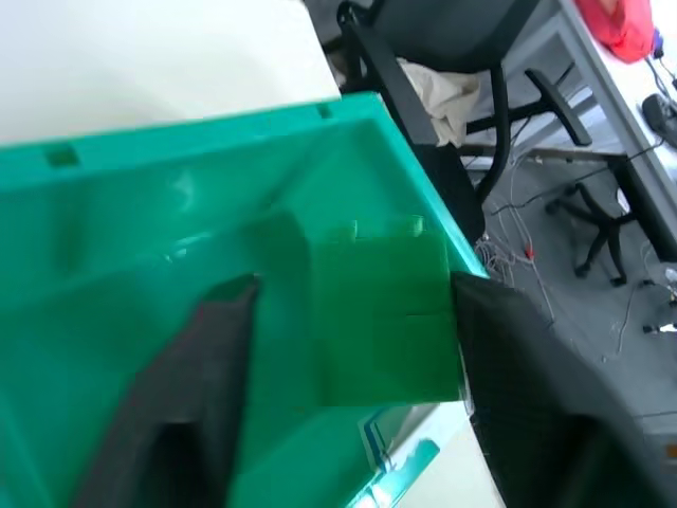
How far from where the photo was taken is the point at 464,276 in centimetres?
9.7

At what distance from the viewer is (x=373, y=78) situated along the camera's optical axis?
764 millimetres

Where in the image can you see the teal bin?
[126, 316]

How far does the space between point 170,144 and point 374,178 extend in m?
0.103

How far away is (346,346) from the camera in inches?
3.84

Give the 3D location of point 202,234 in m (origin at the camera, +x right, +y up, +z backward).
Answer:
(-0.070, 0.010, -0.223)

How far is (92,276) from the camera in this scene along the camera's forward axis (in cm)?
18.7

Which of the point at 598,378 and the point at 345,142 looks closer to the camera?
the point at 598,378

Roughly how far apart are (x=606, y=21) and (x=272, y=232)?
106.1 centimetres

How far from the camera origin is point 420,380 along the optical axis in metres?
0.094

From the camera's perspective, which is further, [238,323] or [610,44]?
[610,44]

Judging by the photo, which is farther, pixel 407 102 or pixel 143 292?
pixel 407 102

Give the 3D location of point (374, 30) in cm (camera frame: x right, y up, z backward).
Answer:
(8.1, 42.9, -79.6)

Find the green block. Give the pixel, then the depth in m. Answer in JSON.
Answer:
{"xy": [386, 316], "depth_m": 0.097}

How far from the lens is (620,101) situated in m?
0.898

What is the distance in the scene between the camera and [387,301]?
9.7 centimetres

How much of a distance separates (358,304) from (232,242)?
148 mm

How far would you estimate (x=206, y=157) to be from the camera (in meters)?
0.149
